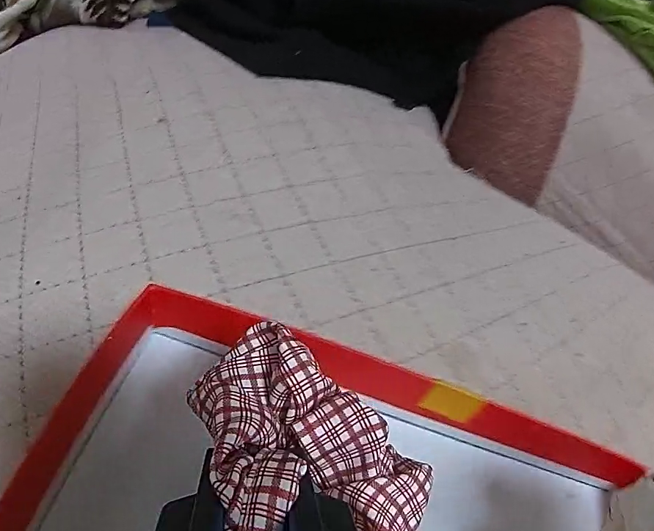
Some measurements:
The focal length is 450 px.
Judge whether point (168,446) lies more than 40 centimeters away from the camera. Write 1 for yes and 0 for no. 0
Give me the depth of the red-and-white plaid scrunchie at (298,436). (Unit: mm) approx. 114 millimeters
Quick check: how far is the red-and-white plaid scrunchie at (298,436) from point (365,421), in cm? approx. 2.0 centimeters
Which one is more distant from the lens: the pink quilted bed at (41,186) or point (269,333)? the pink quilted bed at (41,186)
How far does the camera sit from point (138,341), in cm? approx. 17.2 centimeters
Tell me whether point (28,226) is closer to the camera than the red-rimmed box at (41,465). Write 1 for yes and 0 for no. 0
